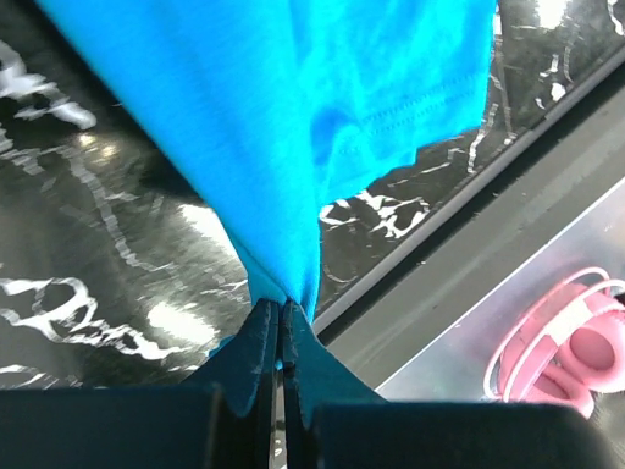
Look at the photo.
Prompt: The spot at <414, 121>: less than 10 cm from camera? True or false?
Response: False.

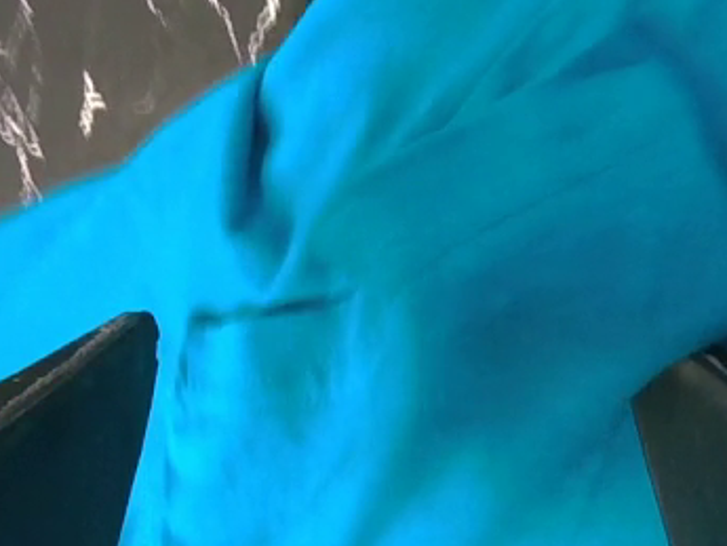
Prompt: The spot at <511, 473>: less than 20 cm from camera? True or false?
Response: True.

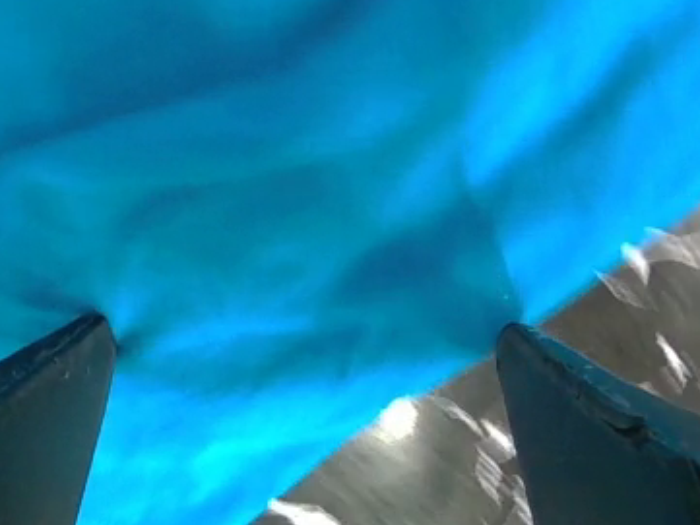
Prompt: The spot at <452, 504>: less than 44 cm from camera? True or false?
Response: True.

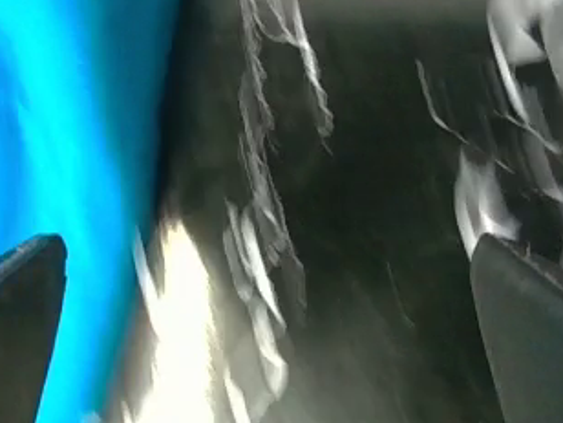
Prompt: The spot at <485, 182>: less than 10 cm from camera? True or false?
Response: False.

